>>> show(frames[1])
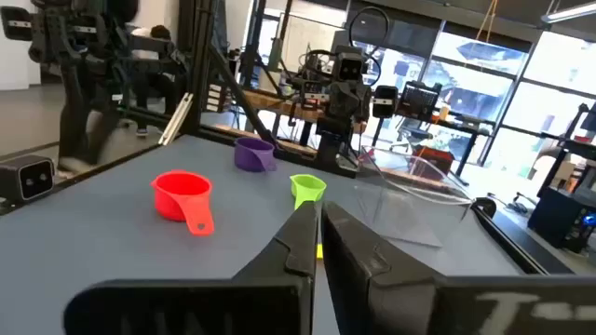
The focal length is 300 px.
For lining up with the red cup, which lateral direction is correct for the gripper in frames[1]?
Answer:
left
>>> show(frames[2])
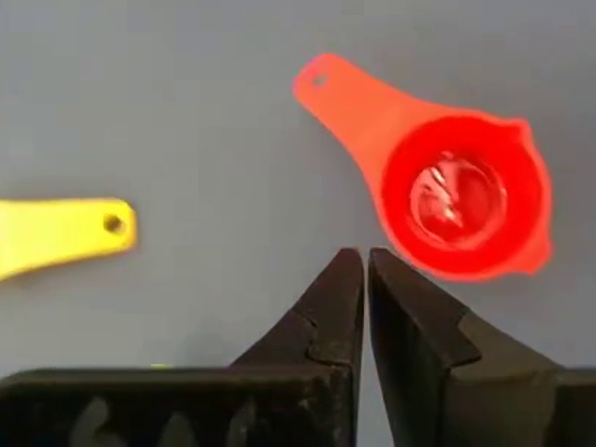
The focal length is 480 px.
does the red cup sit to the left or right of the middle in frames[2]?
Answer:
right
